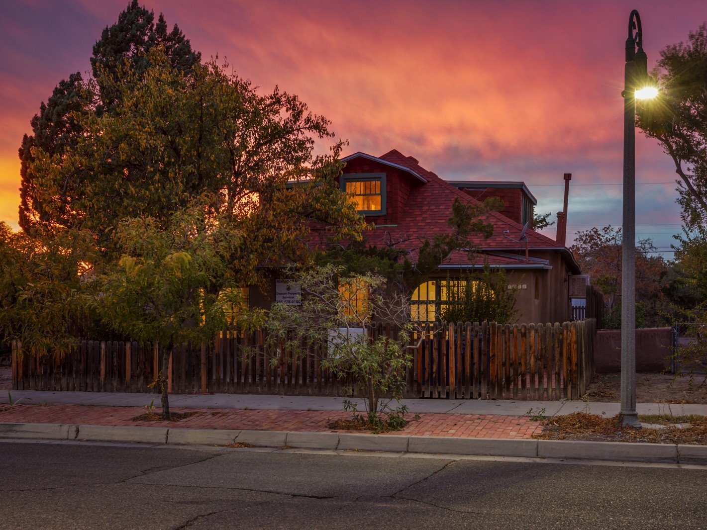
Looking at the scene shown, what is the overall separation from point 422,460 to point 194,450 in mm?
3176

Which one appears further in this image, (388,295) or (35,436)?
(388,295)

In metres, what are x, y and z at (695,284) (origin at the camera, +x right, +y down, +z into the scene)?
(6.48, 0.37, 13.98)

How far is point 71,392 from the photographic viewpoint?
15579mm

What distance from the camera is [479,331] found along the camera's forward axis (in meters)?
13.7

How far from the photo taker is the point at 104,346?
15505 millimetres

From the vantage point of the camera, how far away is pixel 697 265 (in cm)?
1381

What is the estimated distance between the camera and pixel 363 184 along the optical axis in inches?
934

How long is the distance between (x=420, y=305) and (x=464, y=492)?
46.4 ft

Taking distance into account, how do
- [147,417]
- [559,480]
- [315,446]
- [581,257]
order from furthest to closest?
[581,257] → [147,417] → [315,446] → [559,480]

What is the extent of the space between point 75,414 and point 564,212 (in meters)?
29.5

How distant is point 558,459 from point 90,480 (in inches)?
214

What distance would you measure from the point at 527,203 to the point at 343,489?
24121 mm

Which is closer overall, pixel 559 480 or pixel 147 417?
pixel 559 480

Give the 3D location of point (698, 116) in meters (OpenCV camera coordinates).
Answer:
(14.33, -6.18, 30.63)

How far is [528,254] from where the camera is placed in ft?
69.4

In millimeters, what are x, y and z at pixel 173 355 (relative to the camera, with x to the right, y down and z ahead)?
(-3689, 1860, 15308)

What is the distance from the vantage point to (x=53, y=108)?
29.1 meters

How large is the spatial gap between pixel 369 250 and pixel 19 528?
12579 mm

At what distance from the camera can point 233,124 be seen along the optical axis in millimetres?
18240

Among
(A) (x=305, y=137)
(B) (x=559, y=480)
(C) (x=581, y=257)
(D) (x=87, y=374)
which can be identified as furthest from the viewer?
(C) (x=581, y=257)

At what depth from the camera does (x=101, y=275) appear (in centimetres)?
1276

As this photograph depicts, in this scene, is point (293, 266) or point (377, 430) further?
point (293, 266)
